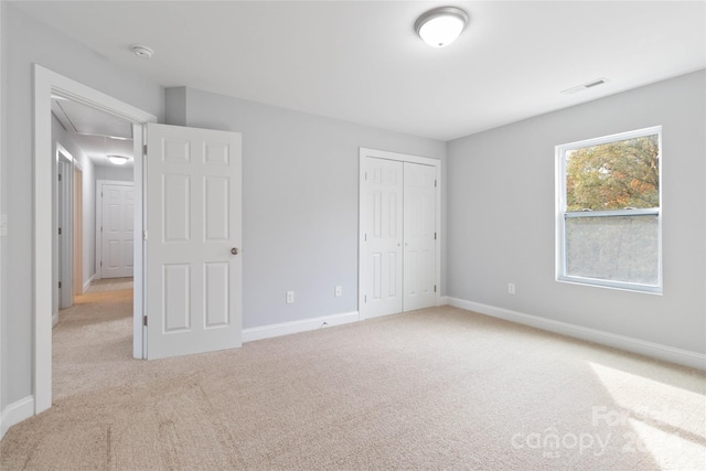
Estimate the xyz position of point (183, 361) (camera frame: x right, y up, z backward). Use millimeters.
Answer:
(-1465, -1088, -2889)

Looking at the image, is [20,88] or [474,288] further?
[474,288]

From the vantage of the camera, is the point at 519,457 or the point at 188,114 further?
the point at 188,114

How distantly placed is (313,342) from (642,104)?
3.83 m

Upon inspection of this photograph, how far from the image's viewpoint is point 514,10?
2.02m

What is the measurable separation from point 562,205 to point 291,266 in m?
3.10

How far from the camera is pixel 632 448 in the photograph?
5.81ft

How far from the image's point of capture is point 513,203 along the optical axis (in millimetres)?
4184

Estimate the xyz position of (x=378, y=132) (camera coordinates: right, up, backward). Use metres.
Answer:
(0.34, 1.35, -4.41)

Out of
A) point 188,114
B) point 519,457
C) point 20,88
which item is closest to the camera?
point 519,457

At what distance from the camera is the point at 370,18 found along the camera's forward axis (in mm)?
2111

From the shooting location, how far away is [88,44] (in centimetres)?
241

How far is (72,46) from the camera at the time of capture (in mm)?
2330

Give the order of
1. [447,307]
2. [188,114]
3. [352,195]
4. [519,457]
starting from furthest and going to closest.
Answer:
[447,307], [352,195], [188,114], [519,457]

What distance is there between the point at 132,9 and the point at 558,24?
8.78 feet

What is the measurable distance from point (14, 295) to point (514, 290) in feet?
15.1

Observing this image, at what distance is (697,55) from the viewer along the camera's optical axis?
8.27 feet

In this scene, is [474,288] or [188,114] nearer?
[188,114]

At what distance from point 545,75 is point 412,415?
2.91 metres

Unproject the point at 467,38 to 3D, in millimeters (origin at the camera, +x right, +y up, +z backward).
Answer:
(791, 1368, -2312)

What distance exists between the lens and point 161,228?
294 centimetres

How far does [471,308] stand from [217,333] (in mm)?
3348

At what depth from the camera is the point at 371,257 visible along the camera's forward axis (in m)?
4.33
